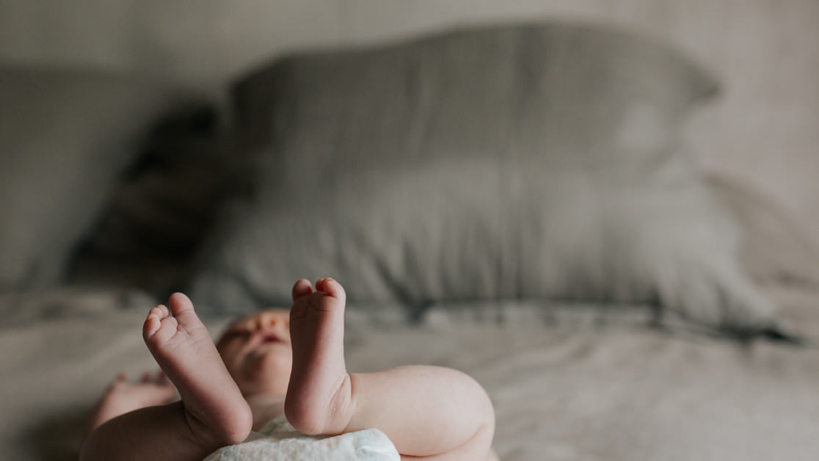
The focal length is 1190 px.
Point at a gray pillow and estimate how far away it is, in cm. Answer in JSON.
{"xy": [481, 179], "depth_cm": 134.9}
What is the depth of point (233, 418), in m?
0.714
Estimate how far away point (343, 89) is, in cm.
148.8
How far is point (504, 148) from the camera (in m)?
1.363
